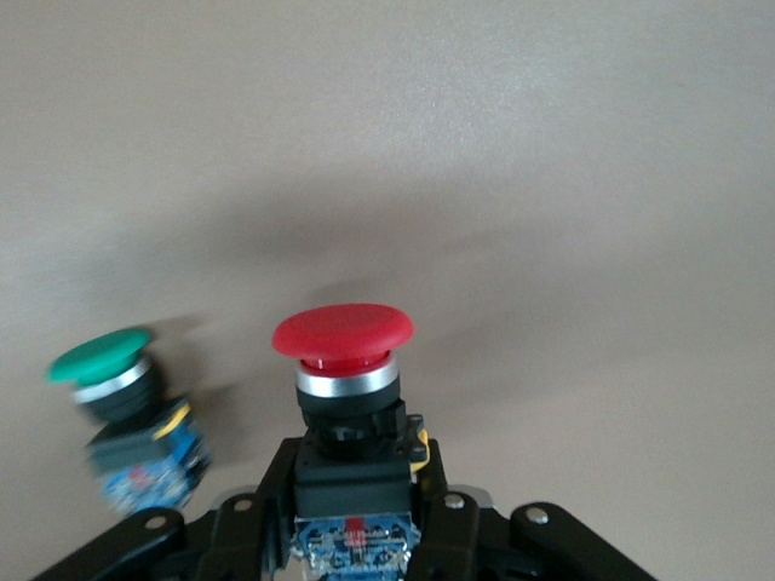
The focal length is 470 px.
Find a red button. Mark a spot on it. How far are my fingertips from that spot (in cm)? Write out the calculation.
Where the fingertips would meet: at (359, 462), depth ≈ 16.4 cm
Red button: at (343, 339), depth ≈ 12.6 cm
Forward = object depth - fingertip depth = 12.6 - 16.4 = -3.8 cm
Right of the fingertips ≈ -0.2 cm
Down from the fingertips ≈ -4.7 cm
Total distance = √(forward² + right² + down²) = √((-3.8)² + (-0.2)² + (-4.7)²) = 6.0 cm
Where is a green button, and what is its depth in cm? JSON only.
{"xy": [101, 360], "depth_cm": 19.5}
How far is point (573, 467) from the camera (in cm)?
23.4
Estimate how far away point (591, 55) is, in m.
0.186
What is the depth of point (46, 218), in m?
0.206
